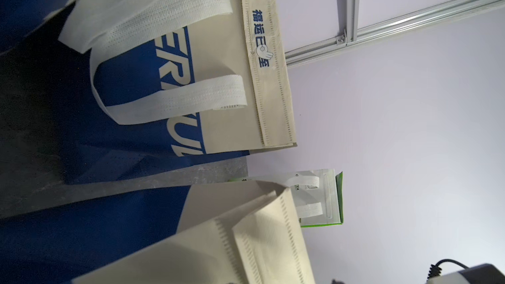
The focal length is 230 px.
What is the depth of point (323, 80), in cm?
74.9
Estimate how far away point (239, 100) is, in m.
0.201
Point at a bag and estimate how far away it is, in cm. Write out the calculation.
Position in the image: (200, 57)
Edges: (52, 91), (283, 53)
Size in pixels = √((283 − 52)² + (91 − 53)²) = 234 px
Actual size ≈ 22.6 cm
Distance = focal length × actual size ÷ size in pixels = 230 × 22.6 ÷ 234 = 22.2 cm
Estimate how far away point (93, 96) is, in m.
0.198
